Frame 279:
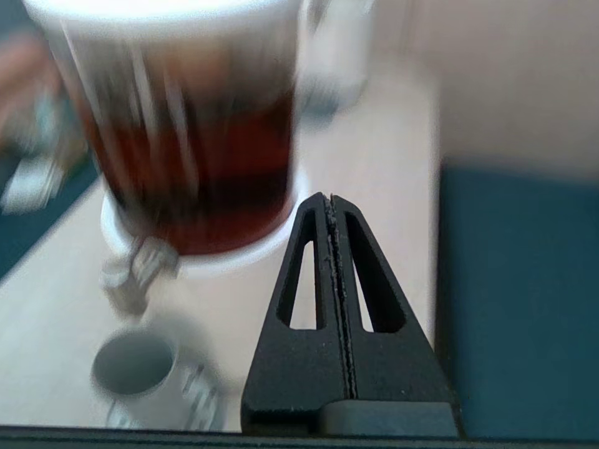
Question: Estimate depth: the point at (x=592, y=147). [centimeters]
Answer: 120.1 centimeters

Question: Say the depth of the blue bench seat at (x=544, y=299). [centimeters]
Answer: 92.8 centimeters

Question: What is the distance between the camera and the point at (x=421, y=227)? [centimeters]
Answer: 69.8 centimeters

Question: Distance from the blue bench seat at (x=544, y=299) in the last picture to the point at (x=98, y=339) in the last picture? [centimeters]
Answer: 93.0 centimeters

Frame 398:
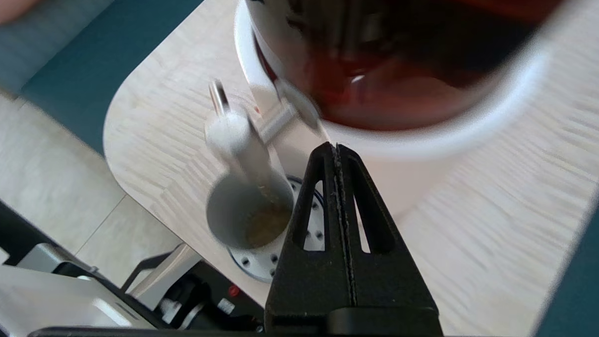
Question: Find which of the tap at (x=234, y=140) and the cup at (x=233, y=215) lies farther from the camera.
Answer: The cup

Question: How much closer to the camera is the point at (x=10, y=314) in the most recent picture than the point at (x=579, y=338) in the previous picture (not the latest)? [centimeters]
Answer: 60.8 centimeters

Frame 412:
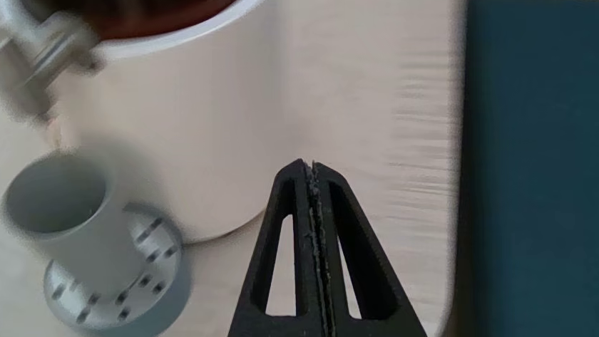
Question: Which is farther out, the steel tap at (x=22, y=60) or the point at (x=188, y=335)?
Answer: The point at (x=188, y=335)

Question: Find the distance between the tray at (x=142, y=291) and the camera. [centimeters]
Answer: 36.8 centimeters

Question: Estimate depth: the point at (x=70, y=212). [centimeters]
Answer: 35.1 centimeters

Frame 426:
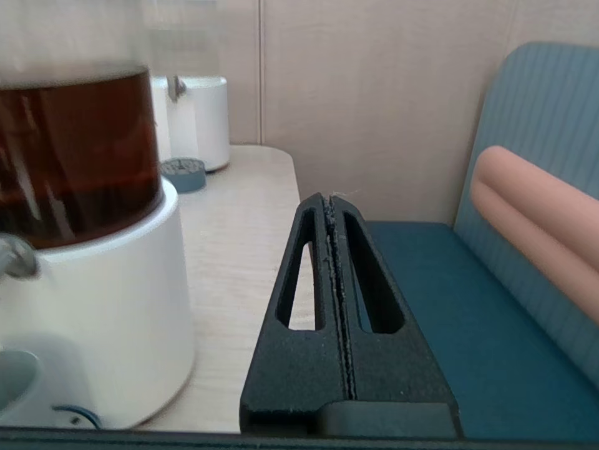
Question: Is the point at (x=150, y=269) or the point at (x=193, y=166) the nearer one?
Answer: The point at (x=150, y=269)

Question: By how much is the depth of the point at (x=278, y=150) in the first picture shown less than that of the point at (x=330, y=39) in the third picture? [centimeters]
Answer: 32.8 centimeters

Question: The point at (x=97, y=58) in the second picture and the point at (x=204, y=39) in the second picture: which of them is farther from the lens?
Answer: The point at (x=97, y=58) in the second picture

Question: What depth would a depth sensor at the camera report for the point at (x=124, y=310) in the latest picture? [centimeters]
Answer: 36.2 centimeters

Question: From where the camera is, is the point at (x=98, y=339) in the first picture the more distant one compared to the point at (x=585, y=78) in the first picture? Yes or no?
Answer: No

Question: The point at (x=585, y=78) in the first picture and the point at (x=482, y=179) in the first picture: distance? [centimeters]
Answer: 36.9 centimeters

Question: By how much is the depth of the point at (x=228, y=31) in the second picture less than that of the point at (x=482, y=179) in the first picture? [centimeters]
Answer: 71.7 centimeters

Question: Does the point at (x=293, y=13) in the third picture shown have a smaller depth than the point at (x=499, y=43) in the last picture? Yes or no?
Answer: Yes

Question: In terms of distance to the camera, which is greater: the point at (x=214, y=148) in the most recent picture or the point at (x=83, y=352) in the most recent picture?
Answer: The point at (x=214, y=148) in the most recent picture

